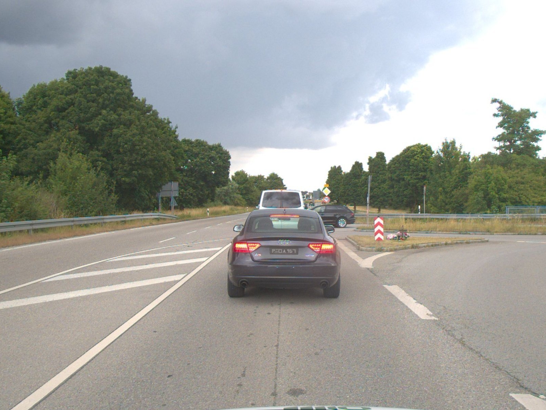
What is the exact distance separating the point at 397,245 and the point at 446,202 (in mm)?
45780

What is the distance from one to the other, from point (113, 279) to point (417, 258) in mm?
8417

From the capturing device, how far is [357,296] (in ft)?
29.7

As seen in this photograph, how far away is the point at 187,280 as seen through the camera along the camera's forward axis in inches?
429

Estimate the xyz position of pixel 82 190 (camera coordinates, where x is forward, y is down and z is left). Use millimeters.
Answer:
(31684, -802, 10735)

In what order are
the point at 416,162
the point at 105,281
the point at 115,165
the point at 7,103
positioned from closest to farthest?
1. the point at 105,281
2. the point at 115,165
3. the point at 7,103
4. the point at 416,162

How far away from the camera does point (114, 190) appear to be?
37.7 metres

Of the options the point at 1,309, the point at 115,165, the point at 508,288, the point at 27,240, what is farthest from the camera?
the point at 115,165

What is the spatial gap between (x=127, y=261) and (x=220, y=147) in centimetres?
6675

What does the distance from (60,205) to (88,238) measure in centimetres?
735

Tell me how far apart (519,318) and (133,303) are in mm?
5557

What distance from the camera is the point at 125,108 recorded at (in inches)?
1870

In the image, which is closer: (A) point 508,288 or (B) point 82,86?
(A) point 508,288

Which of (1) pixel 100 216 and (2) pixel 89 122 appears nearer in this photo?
(1) pixel 100 216

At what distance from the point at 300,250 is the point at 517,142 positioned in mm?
45306

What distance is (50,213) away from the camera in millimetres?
26307

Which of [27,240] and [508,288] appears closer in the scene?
[508,288]

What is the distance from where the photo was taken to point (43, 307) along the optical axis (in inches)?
319

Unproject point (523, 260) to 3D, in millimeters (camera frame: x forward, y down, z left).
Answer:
(14963, 1476, -6922)

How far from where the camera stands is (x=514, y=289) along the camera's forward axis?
985 centimetres

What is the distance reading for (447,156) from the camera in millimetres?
62841

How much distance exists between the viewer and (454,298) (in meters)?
8.92

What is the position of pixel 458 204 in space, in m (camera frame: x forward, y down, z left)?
(53.57, -0.03, -18.32)
